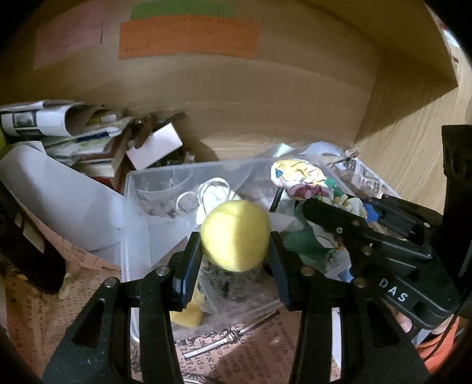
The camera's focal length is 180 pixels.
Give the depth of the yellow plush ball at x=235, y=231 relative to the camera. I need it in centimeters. Around 9.6 cm.
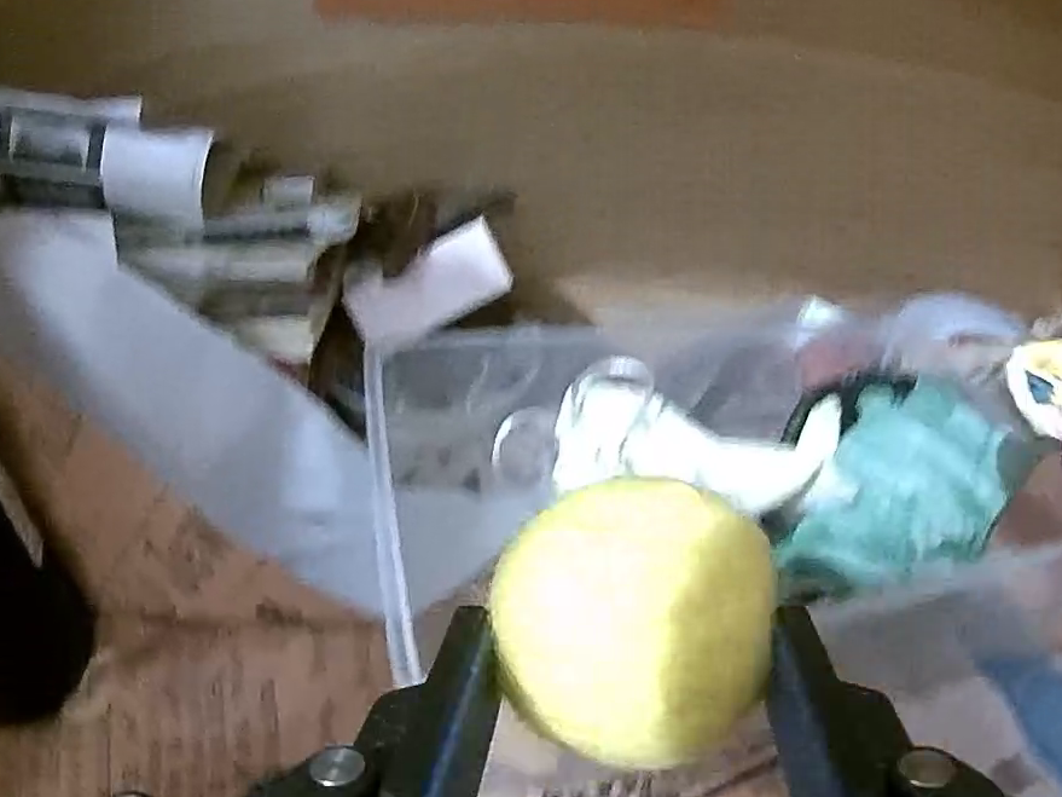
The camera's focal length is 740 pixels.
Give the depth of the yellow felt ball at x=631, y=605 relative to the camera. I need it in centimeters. Around 9.7 cm.
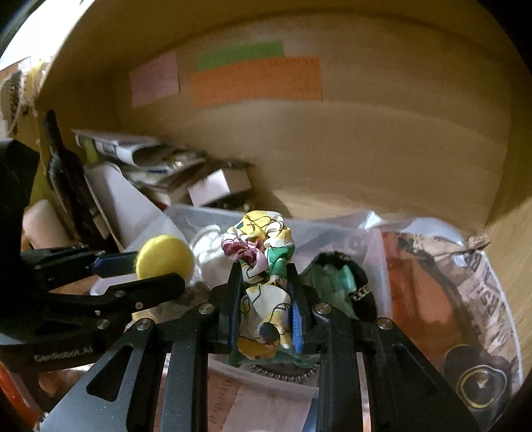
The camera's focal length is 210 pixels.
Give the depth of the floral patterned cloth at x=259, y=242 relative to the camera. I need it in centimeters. Around 12.8 cm.
